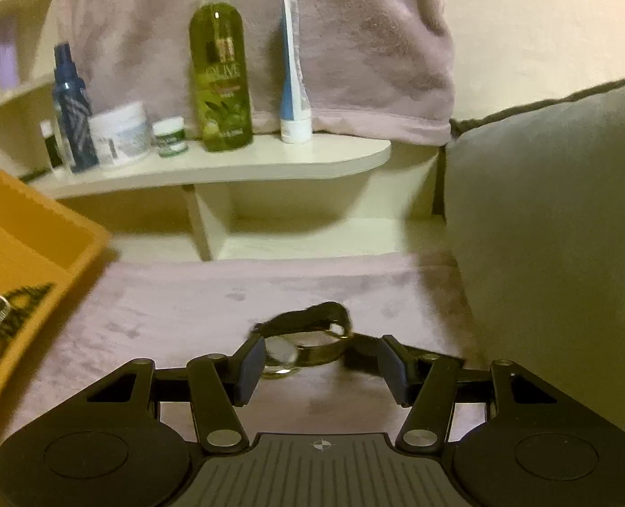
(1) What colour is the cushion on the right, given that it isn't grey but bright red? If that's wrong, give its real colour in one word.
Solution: Grey
(2) What's the as-the-crow-flies distance from the pink cloth located at (188, 310) to the tube located at (293, 69)? Answer in a sentence.
Solution: A string stretched from the pink cloth located at (188, 310) to the tube located at (293, 69) would measure 21.1 centimeters.
(3) Does the tube located at (293, 69) appear deeper in the image than the grey cushion located at (568, 221)? Write 1 for yes and 0 for no.
Solution: 1
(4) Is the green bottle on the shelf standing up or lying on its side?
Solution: Standing upright
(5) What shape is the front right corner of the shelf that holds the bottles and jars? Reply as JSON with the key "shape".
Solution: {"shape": "rounded"}
(6) How far back from the lens is the wristwatch located at (305, 342)? Tell me briefly.
Solution: The depth of the wristwatch located at (305, 342) is 21.7 centimeters.
